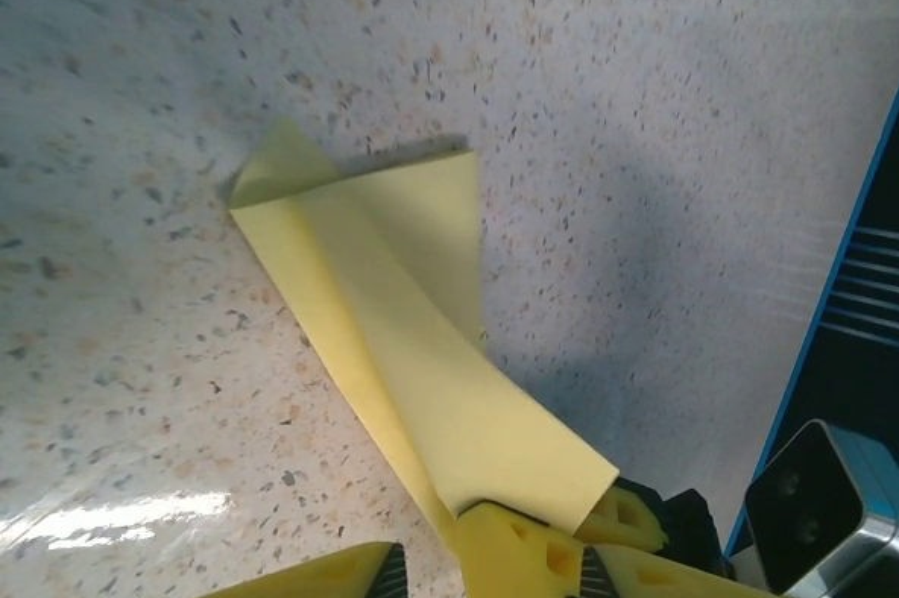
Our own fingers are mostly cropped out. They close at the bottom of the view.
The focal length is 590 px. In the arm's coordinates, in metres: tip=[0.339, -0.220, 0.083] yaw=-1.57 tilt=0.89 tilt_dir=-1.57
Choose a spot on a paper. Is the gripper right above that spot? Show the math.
Paper: at (369, 257)
Spot straight below the gripper: (250, 412)
Gap right in the image ≈ 0.035 m
Gap up in the image ≈ 0.029 m
Image right, in the arm's axes = (cos(yaw), sin(yaw)) = (cos(-1.57), sin(-1.57)) = (0.001, -1.000)
Image up, in the arm's axes = (-sin(yaw), cos(yaw)) = (1.000, 0.001)
Move = gap right · image right + gap up · image up = 0.035 · (0.001, -1.000) + 0.029 · (1.000, 0.001) = (0.029, -0.035) m
New position = tip + move = (0.339, -0.220) + (0.029, -0.035) = (0.368, -0.255) m
Distance to move = √(0.029² + (-0.035)²) = 0.045 m
Lined up (within 0.02 m)? 0.045 ≥ 0.02, so no
